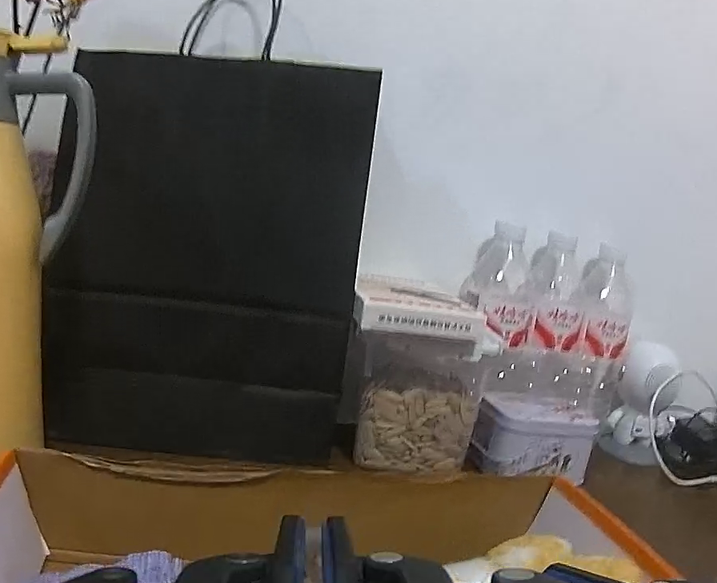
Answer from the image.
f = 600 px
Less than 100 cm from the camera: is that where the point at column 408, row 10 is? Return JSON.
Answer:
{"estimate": true}
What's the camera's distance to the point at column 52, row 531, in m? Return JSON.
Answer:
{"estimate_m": 0.282}
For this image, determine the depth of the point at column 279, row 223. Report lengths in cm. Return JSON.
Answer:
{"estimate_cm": 46.3}
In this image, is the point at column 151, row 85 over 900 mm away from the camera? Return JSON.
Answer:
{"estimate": false}
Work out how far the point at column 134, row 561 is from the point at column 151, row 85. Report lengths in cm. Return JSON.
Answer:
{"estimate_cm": 36.5}
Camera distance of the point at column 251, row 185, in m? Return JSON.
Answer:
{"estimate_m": 0.458}
